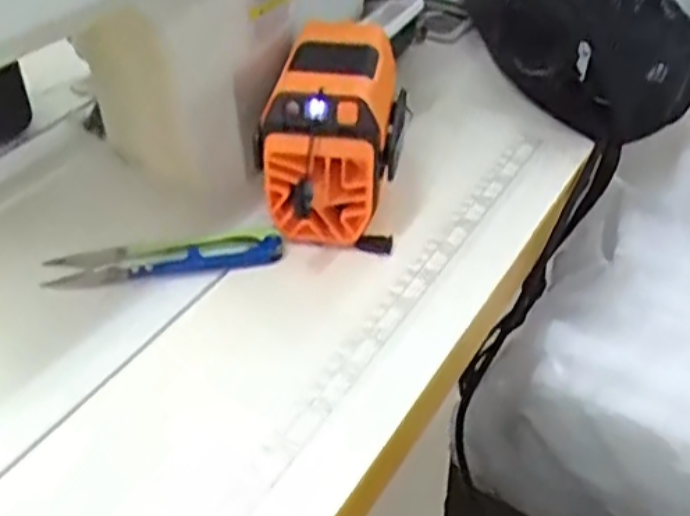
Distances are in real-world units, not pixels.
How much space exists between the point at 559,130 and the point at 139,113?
0.829 ft

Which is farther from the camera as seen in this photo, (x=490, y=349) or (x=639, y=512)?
(x=490, y=349)

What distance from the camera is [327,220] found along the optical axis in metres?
0.41

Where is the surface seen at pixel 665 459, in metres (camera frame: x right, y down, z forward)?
(0.180, 0.114, 0.456)

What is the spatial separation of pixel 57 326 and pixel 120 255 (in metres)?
0.05

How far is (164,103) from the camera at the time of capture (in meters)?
0.43

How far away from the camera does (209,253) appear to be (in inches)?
16.24

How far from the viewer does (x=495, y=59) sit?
1.897 ft

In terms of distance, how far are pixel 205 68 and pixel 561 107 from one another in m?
0.23

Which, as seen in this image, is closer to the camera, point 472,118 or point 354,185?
point 354,185

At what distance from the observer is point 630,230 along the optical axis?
1.745 ft

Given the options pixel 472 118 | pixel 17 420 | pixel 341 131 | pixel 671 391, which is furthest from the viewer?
pixel 472 118

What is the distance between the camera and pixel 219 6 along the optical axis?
0.40 m

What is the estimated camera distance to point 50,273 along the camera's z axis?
1.321 feet

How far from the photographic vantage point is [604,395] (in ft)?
1.52

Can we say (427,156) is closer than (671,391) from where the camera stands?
No

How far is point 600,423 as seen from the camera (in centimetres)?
46.8

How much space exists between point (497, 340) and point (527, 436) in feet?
0.35

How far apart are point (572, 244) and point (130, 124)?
1.001 ft

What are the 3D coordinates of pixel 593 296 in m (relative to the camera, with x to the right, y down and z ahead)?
(0.149, 0.023, 0.488)

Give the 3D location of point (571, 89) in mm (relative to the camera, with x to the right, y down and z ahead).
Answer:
(138, -102, 496)

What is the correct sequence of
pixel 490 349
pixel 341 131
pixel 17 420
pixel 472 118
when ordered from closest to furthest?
pixel 17 420 < pixel 341 131 < pixel 472 118 < pixel 490 349
